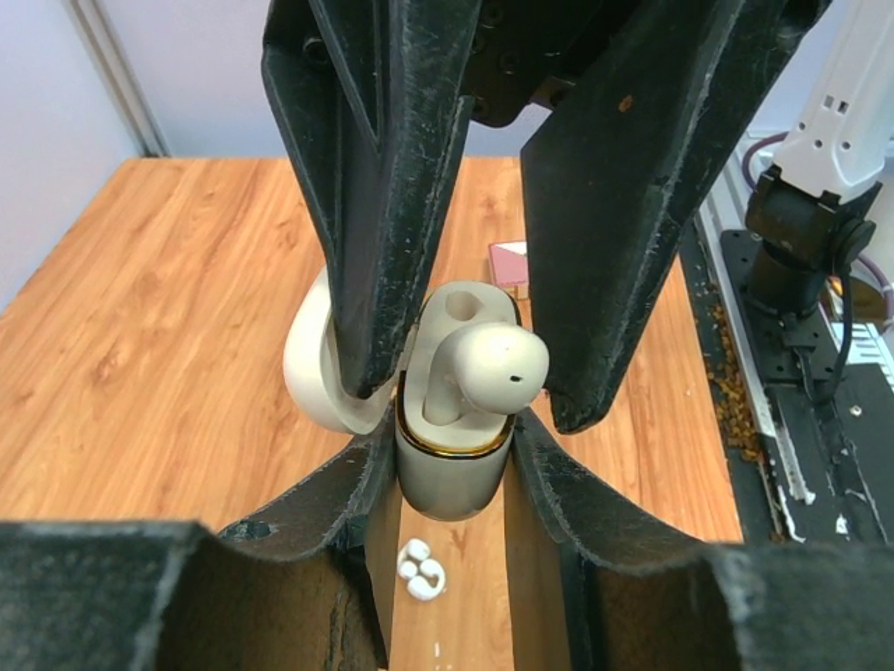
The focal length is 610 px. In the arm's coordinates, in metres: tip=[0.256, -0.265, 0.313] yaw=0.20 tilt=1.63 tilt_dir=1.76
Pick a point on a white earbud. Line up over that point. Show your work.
White earbud: pixel (489, 364)
Spot straight below the gripper: (456, 411)
Offset right in the picture ≈ 0.011 m
Offset up in the picture ≈ -0.029 m, ignoring height (the point only appears above the landing spot because of the viewpoint)
Picture right, in the arm's axes = (cos(yaw), sin(yaw)) = (cos(0.20), sin(0.20)) = (0.980, 0.199)
Picture up, in the arm's axes = (-sin(yaw), cos(yaw)) = (-0.199, 0.980)
Move = offset right × picture right + offset up × picture up = 0.011 × (0.980, 0.199) + (-0.029) × (-0.199, 0.980) = (0.017, -0.026) m
New position = tip + move = (0.256, -0.265) + (0.017, -0.026) = (0.273, -0.291) m
Distance to move = √(0.017² + (-0.026)²) = 0.031 m
Lined up before moving (within 0.02 m)? 0.031 ≥ 0.02, so no
